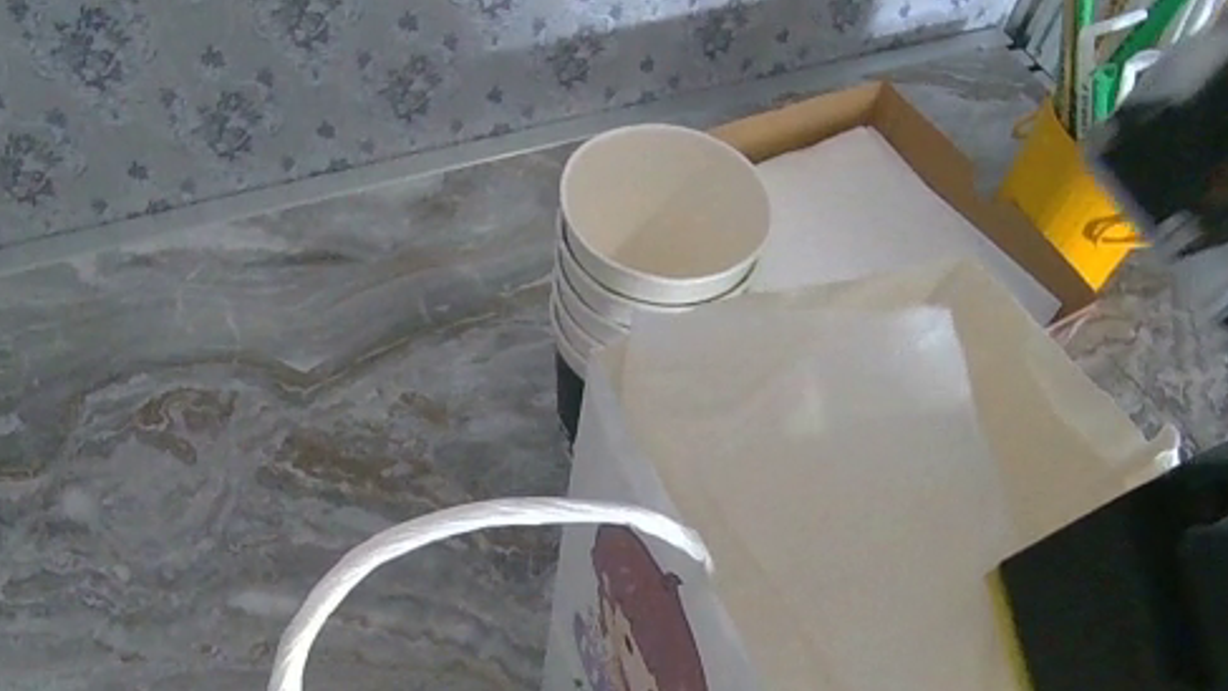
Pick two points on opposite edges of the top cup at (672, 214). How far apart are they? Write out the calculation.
Real size ≈ 8.4 cm
Opposite edges: (563, 214), (767, 214)
Apparent size = 767 - 563 = 204 px
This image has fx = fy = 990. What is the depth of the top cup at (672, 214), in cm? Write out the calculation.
Depth = focal length × real size / apparent size = 990 × 8.4 / 204 = 40.8 cm
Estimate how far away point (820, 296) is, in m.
0.260
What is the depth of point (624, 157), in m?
0.418
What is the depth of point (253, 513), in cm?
50.4
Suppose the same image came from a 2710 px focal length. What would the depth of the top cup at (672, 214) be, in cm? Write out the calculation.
Depth = focal length × real size / apparent size = 2710 × 8.4 / 204 = 111.6 cm
